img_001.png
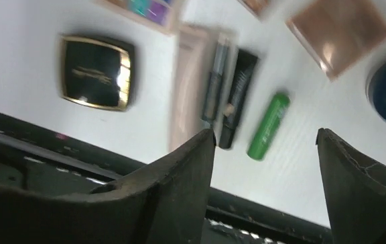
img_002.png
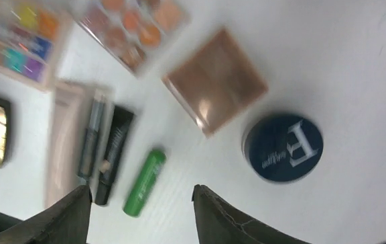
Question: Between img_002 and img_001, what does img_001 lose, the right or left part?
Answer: right

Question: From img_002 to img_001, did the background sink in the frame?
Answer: no

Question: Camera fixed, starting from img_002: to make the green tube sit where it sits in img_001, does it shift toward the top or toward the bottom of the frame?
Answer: toward the top

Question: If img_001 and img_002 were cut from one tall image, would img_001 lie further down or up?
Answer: down

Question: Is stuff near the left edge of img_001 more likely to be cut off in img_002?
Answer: yes

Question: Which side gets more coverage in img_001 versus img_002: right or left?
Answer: left

